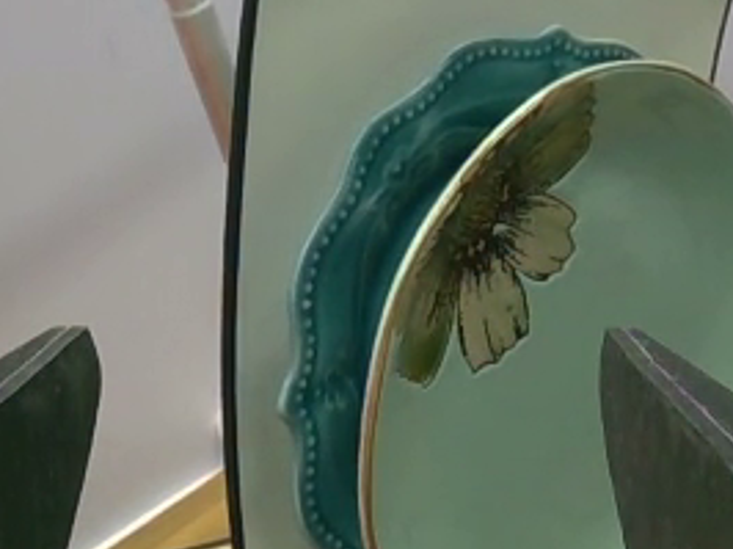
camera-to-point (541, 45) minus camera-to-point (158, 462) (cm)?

-48.1

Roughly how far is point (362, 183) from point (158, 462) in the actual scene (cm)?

55.9

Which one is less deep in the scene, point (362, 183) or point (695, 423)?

point (695, 423)

